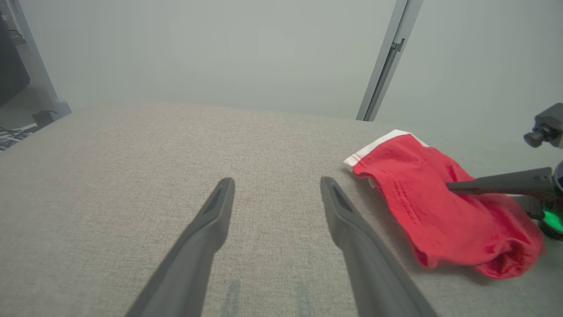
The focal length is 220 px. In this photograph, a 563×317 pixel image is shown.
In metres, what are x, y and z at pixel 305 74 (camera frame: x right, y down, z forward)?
(0.074, -0.275, 0.632)

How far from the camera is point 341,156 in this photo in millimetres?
290

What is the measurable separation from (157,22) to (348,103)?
0.576 metres

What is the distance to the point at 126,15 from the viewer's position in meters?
0.524

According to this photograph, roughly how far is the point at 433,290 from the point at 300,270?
0.347ft

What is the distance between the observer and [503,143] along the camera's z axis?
439mm

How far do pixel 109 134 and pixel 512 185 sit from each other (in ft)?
1.483

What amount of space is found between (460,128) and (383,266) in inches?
36.95

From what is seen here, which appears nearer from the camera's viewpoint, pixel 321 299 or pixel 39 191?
pixel 321 299

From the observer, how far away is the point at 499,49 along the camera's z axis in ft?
1.985

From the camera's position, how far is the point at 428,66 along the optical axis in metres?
0.640

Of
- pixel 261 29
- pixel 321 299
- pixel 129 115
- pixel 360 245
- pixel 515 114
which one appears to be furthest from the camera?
pixel 515 114

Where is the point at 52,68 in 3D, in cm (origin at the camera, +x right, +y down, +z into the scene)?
(-65.6, -28.8, 58.3)

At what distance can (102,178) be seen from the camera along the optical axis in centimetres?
21.8

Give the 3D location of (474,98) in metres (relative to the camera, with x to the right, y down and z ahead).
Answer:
(0.647, -0.233, 0.695)

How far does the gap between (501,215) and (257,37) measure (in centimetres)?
61.0

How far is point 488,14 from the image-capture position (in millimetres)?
556

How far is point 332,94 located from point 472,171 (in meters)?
0.450

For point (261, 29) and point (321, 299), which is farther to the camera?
point (261, 29)

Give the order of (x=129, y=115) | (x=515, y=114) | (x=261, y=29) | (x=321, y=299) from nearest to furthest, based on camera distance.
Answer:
(x=321, y=299) < (x=129, y=115) < (x=261, y=29) < (x=515, y=114)

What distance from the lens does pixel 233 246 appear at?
0.571ft

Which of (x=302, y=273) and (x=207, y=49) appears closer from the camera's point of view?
(x=302, y=273)

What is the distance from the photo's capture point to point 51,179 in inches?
8.36
